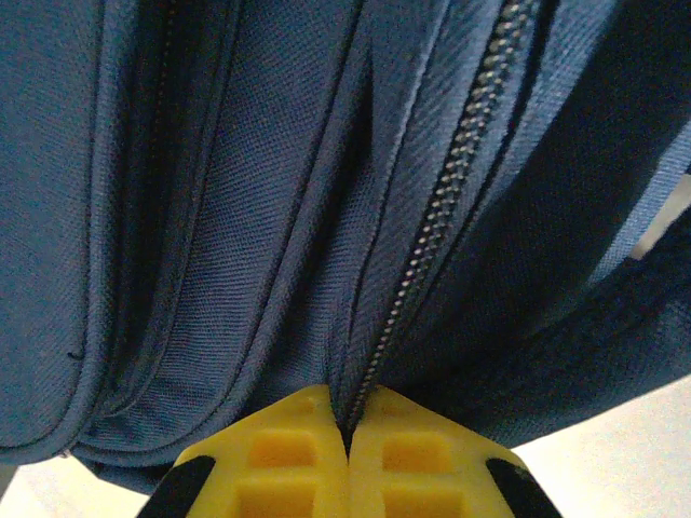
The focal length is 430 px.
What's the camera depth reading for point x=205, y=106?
Approx. 0.078 m.
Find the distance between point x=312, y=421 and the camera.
Approx. 0.074 m.
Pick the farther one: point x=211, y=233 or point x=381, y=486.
Point x=211, y=233.
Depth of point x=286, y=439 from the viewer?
Approx. 0.071 m.
